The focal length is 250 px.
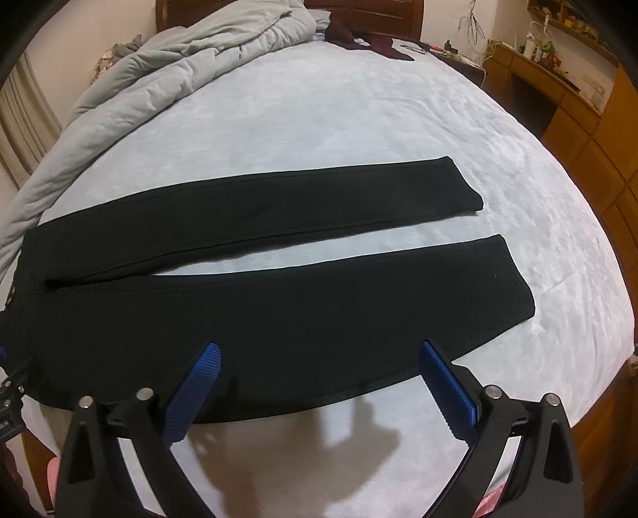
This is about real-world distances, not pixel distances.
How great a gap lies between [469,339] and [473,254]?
10.7 cm

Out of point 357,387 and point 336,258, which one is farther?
point 336,258

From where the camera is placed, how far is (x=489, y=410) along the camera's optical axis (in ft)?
0.185

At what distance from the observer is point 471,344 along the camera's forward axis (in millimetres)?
208

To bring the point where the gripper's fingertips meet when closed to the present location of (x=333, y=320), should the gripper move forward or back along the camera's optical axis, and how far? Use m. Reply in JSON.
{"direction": "forward", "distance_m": 0.093}

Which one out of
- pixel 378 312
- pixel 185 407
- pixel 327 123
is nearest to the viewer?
pixel 185 407

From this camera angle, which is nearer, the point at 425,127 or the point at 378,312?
the point at 378,312

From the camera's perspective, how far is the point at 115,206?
0.295 metres

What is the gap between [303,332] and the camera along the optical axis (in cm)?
21.6

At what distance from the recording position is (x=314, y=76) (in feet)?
1.871

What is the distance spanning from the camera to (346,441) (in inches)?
6.86

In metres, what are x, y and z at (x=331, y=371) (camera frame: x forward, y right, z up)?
(0.201, 0.010, -0.089)

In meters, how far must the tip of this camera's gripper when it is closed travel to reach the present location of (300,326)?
0.093

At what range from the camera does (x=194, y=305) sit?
22.4 cm

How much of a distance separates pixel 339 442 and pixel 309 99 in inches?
25.11

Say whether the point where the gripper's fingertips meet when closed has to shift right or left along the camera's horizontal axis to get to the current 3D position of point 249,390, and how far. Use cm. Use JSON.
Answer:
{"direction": "left", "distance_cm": 6.3}

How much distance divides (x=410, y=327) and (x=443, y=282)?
0.217ft

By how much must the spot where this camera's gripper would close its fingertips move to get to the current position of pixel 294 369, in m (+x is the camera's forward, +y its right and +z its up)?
(0.071, -0.023, -0.051)

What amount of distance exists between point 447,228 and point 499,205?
144 mm

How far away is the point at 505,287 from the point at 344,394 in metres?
0.228

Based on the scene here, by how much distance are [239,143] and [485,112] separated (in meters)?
0.710

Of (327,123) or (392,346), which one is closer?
(392,346)

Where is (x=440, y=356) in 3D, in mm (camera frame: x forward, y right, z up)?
(92, 52, -38)

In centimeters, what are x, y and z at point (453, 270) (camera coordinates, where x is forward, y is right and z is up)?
(24.7, 15.1, -0.1)

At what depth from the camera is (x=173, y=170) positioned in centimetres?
34.7

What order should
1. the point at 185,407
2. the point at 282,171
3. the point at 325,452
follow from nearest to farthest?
the point at 185,407, the point at 325,452, the point at 282,171

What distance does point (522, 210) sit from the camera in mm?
313
